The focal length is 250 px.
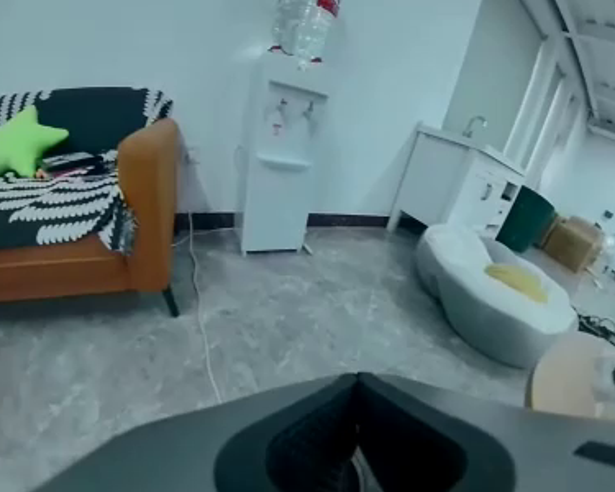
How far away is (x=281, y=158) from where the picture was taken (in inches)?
38.22

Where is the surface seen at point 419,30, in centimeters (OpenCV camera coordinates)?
(58.9, -128.1, 108.5)

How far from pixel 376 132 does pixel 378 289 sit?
935mm

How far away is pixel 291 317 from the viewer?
0.843m

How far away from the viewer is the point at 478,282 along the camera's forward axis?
0.805 m

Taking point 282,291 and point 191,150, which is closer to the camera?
point 282,291

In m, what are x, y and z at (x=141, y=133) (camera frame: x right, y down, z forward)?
(-0.379, -0.250, 0.497)

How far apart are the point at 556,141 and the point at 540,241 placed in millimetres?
2019

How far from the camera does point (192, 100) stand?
3.141 feet

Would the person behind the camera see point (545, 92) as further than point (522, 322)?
Yes

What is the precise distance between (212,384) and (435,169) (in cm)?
155.2

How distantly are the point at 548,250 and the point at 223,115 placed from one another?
3874 millimetres

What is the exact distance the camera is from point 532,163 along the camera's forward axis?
2.663 metres

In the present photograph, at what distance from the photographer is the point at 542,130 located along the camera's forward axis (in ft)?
7.836

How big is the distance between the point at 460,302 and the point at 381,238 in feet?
2.736

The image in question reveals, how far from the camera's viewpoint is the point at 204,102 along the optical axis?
97.7 cm

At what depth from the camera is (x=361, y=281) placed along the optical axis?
1113 millimetres

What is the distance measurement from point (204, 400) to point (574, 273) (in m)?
3.915

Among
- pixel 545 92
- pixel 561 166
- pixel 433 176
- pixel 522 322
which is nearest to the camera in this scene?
pixel 522 322

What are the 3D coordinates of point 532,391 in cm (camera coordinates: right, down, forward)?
(23.7, 16.1, 17.5)

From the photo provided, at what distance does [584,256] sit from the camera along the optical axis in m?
1.924

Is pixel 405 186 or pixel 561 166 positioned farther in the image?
pixel 561 166

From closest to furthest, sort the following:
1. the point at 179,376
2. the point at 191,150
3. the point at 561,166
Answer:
1. the point at 179,376
2. the point at 191,150
3. the point at 561,166
